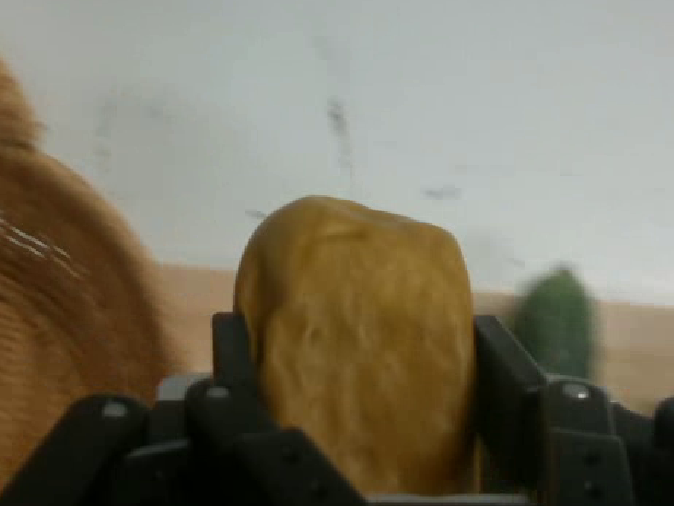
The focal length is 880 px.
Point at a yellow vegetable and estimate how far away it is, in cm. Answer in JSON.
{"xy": [353, 298], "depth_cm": 16.0}
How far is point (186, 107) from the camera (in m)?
0.428
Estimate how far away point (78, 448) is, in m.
0.120
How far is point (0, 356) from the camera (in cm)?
37.5
